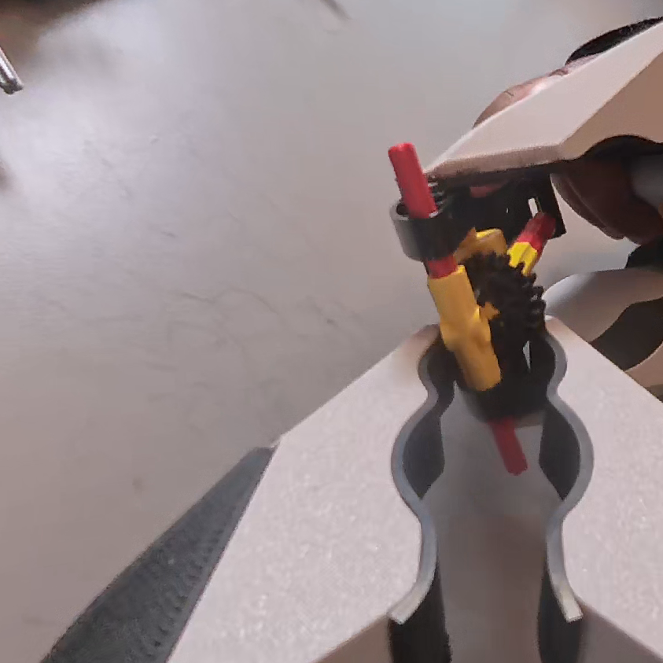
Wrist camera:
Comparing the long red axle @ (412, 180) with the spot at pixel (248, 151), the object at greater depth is the spot at pixel (248, 151).
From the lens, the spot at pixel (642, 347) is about 0.136 m away.
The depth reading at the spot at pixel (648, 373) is 0.135 m.
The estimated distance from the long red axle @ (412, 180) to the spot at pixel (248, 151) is 0.118 m.
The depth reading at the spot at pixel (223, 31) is 0.247 m.
